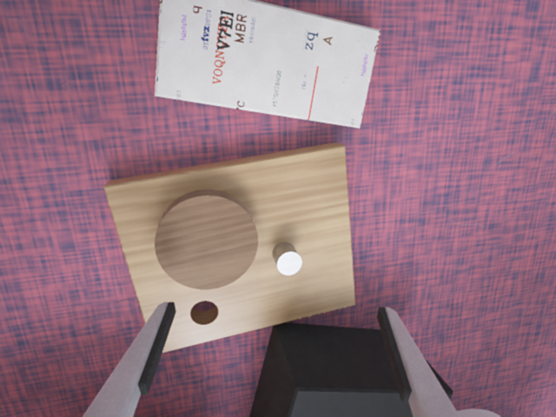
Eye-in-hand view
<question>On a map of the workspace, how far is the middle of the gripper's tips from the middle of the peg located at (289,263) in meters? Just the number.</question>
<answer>0.010</answer>
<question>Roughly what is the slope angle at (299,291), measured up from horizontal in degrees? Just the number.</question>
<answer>0</answer>
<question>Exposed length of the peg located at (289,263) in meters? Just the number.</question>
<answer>0.010</answer>
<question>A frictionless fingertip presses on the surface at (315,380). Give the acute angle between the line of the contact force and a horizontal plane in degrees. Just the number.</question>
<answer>0</answer>
